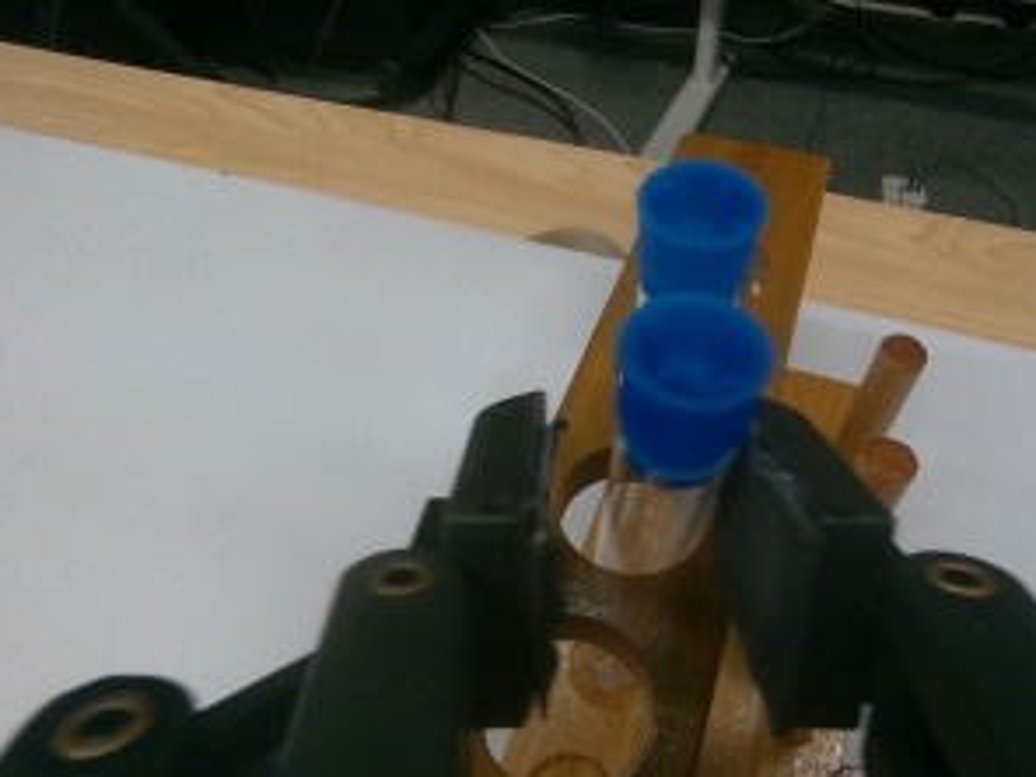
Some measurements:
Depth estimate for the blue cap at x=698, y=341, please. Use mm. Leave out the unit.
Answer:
69
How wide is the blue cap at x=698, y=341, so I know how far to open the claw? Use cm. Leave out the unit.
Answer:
1.2
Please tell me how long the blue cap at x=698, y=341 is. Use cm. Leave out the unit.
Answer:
1.8
